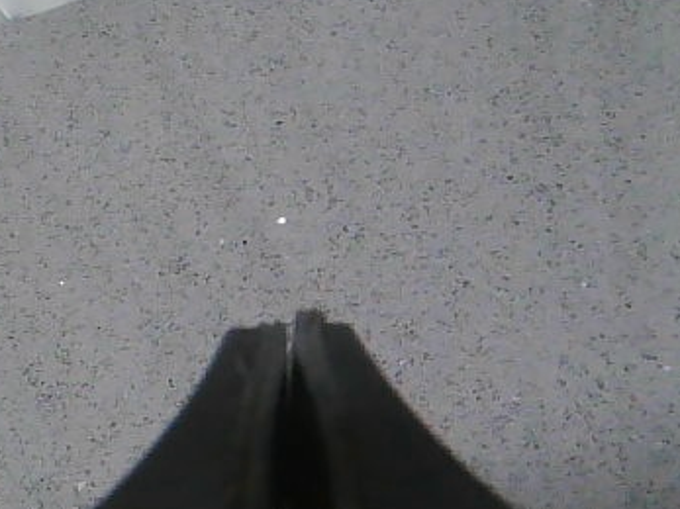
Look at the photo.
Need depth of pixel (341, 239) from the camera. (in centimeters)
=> The distance between the lens and pixel (341, 239) is 49.4 centimeters.
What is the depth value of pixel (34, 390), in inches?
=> Pixel (34, 390) is at a depth of 19.9 inches.
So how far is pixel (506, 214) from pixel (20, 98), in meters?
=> The distance separating pixel (506, 214) and pixel (20, 98) is roughly 0.333 meters.
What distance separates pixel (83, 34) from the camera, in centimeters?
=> From the viewpoint of this photo, pixel (83, 34) is 62.8 centimeters away.
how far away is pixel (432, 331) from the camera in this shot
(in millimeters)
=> In this image, the depth of pixel (432, 331) is roughly 456 millimeters.
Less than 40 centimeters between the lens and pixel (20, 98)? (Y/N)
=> N.
